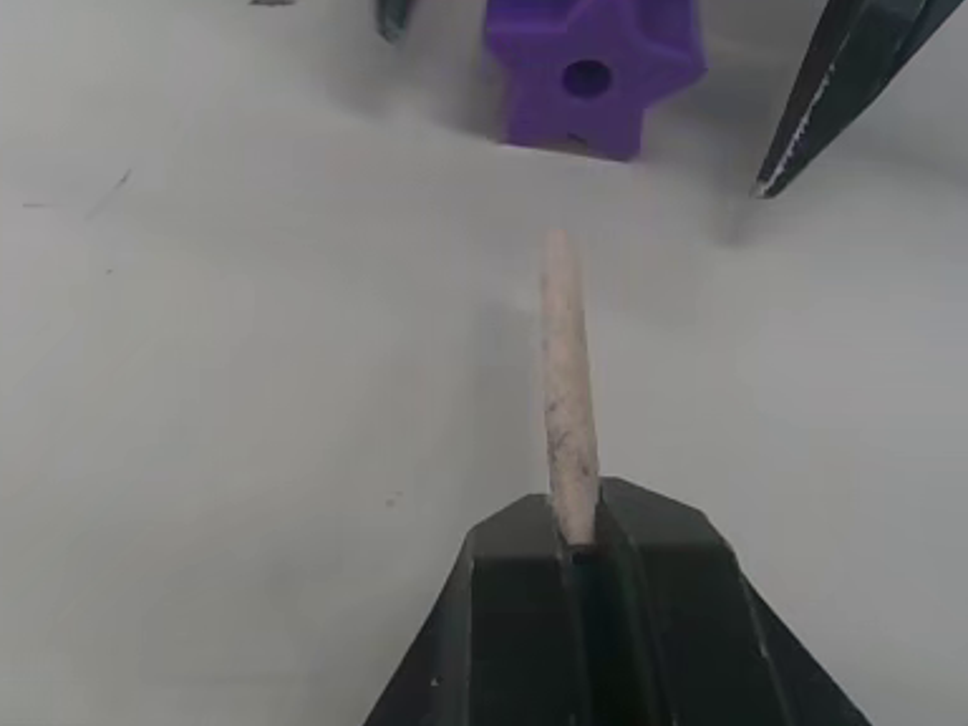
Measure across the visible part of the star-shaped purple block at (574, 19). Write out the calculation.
True size ≈ 3.3 cm
Endpoints: (481, 31), (696, 5)
Size in the image = √((696 - 481)² + (31 - 5)²) = 217 px
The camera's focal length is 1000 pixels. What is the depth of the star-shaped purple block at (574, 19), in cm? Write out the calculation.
Depth = focal length × true size / size in the image = 1000 × 3.3 / 217 = 15.2 cm
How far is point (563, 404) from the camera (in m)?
0.12
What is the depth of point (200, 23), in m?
0.17
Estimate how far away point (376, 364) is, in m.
0.13
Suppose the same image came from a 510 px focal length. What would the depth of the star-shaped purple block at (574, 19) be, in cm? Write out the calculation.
Depth = focal length × true size / size in the image = 510 × 3.3 / 217 = 7.8 cm
